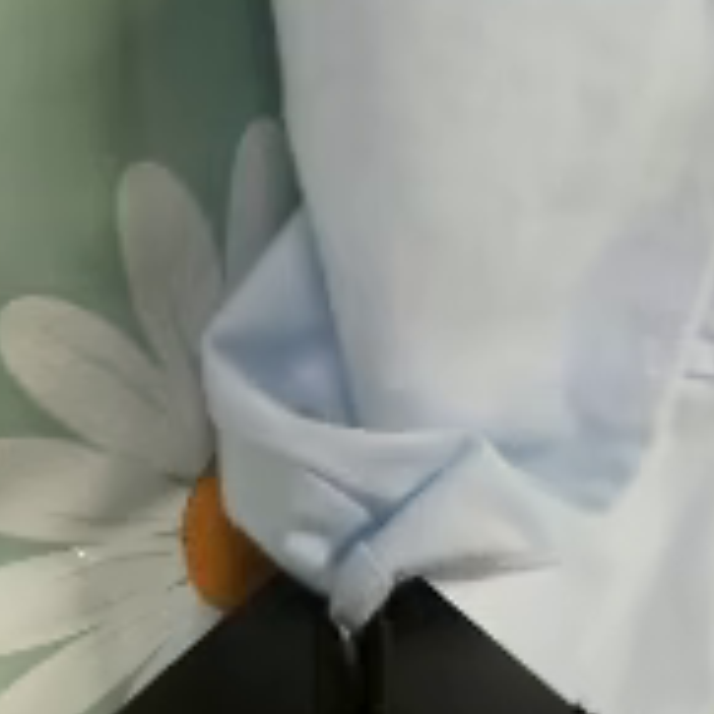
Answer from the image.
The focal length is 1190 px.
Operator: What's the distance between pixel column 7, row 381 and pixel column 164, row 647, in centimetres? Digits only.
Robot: 5.5
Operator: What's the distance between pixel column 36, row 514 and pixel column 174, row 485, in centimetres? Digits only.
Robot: 2.2
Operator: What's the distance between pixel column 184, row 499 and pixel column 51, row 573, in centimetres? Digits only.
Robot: 2.3
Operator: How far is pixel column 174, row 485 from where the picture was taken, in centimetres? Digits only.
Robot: 17.4
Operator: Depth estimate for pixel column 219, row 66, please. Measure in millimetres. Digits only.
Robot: 157
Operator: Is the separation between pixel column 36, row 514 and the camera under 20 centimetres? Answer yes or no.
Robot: Yes.
